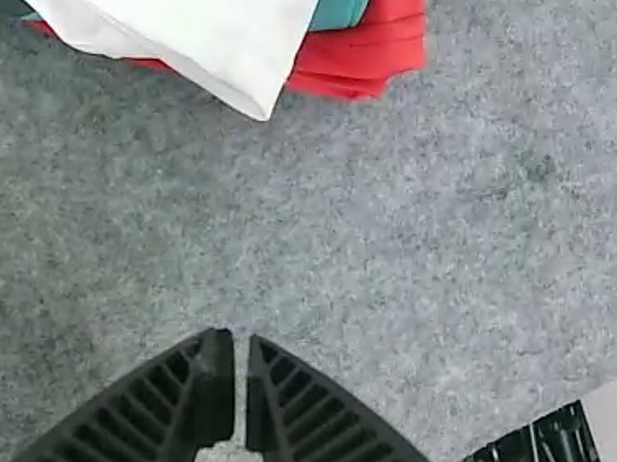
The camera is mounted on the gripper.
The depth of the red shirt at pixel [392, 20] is 23.9 cm.
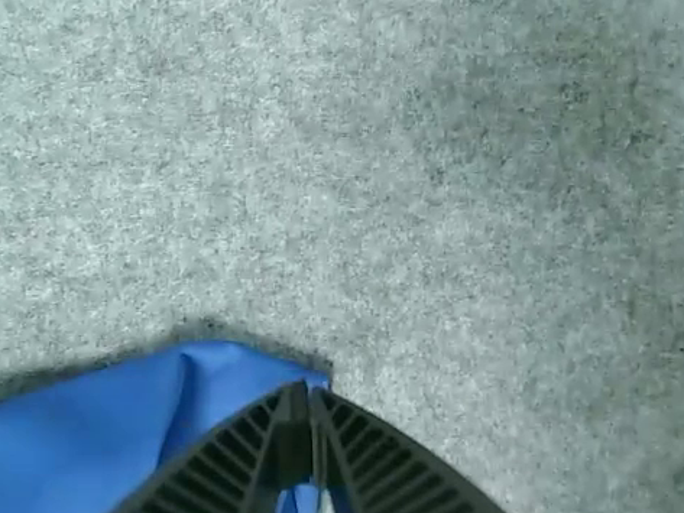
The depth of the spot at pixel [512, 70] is 23.7 cm.
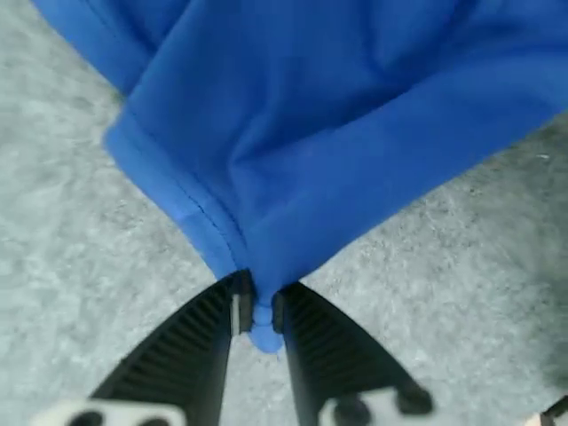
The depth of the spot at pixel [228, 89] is 14.1 cm.
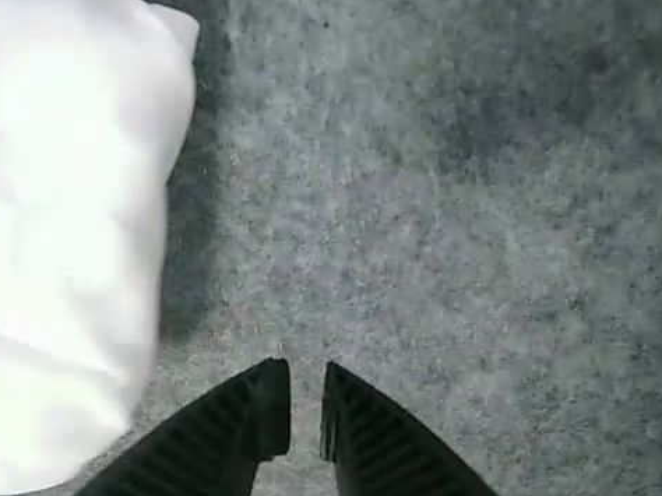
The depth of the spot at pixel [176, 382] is 20.4 cm.
